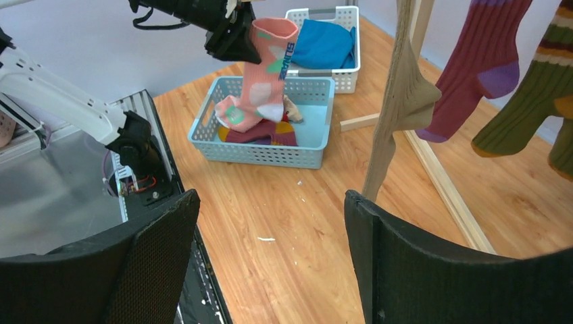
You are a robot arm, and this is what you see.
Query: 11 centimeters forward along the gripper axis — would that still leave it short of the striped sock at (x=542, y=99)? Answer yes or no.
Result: yes
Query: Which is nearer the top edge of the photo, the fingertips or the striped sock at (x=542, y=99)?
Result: the striped sock at (x=542, y=99)
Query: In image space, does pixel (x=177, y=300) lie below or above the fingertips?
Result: below
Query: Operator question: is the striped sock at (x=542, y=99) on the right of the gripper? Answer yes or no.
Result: yes
